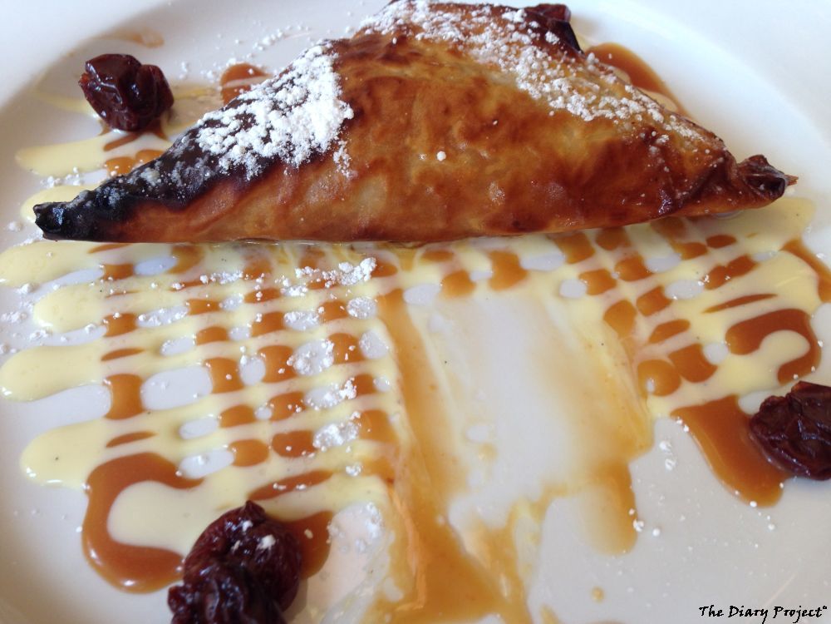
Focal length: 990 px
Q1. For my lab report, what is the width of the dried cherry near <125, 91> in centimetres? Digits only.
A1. 1.4

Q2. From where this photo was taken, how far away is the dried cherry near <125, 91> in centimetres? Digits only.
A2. 19.3

